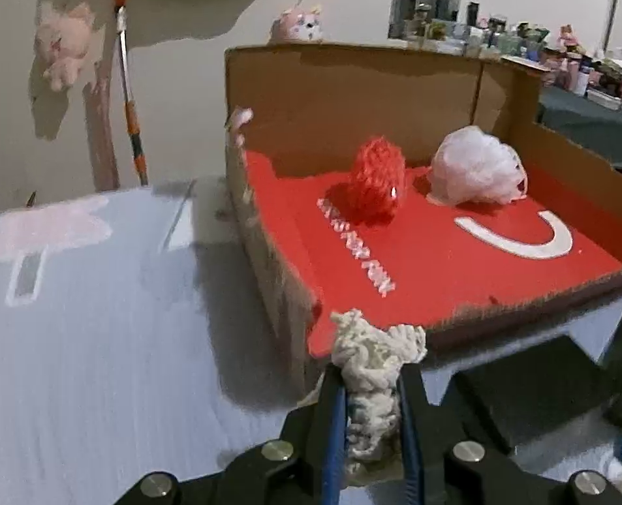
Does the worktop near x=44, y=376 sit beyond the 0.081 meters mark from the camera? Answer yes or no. yes
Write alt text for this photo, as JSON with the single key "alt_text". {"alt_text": "Robot gripper holding a knotted cord near an open cardboard box on a table"}
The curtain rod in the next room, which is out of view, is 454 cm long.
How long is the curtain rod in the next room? 454 cm
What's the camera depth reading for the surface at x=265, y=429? The surface at x=265, y=429 has a depth from the camera of 0.180 meters.
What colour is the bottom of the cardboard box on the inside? The inside bottom of the box is red.
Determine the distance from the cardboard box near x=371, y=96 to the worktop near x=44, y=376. The straight-line distance between the cardboard box near x=371, y=96 and the worktop near x=44, y=376 is 0.370 meters.
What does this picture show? A gripper holds a knotted piece of cord in front of an open cardboard box that has two puffy items inside, on a pale table.
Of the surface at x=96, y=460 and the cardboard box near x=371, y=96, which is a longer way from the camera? Of the surface at x=96, y=460 and the cardboard box near x=371, y=96, the camera is farther from the cardboard box near x=371, y=96.
